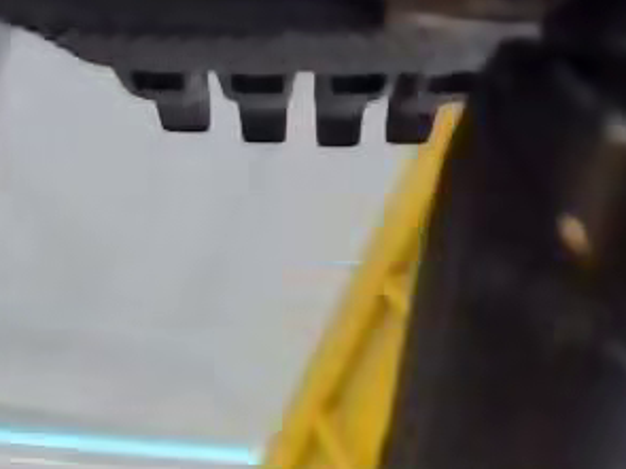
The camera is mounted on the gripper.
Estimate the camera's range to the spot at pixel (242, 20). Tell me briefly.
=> Maybe 0.058 meters.
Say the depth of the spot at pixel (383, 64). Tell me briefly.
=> It's roughly 0.071 meters from the lens.
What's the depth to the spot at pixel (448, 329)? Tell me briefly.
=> About 0.059 meters.
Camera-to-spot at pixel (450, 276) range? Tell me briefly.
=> Approximately 0.059 meters.
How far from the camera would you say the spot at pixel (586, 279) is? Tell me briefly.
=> Maybe 0.048 meters.
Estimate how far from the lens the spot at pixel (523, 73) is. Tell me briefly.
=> Estimated at 0.055 meters.
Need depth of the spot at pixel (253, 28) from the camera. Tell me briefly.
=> It's roughly 0.060 meters from the lens.
